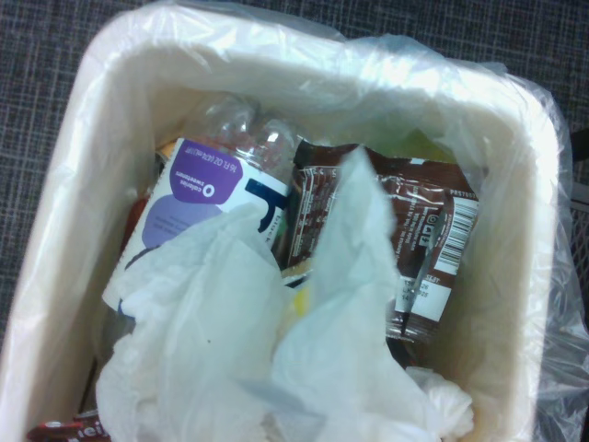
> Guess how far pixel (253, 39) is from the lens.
It's roughly 0.278 m from the lens.
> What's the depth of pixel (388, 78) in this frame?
0.284 m.
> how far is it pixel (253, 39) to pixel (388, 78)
0.072 m or so.
